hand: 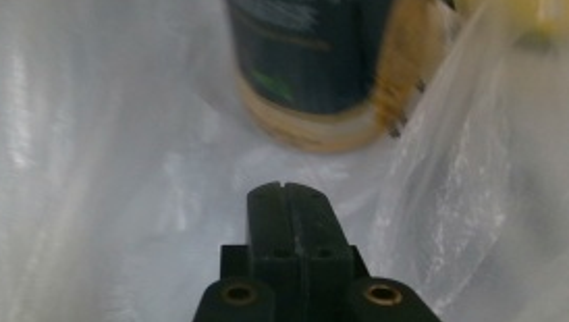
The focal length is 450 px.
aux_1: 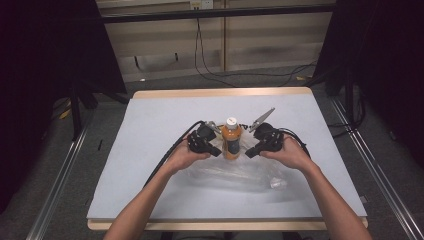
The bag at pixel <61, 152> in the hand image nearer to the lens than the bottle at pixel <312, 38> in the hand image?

no

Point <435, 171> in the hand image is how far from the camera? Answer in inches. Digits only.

5.4

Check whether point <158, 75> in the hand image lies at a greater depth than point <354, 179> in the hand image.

yes

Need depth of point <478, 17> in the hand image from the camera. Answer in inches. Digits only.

6.3

